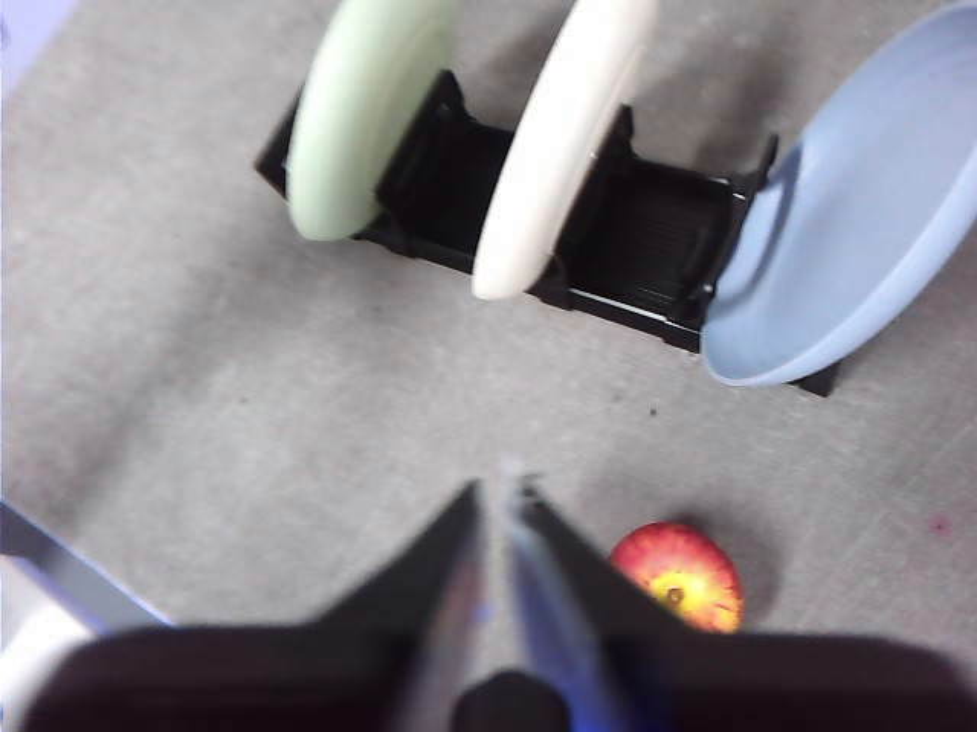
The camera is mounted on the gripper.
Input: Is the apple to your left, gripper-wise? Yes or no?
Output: No.
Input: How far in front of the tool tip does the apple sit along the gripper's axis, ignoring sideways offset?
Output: Along the gripper's pointing direction, the apple lies ahead of the fingertips by 0.156 m.
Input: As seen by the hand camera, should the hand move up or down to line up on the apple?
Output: To face the apple head-on, the arm should shift in its camera frame down.
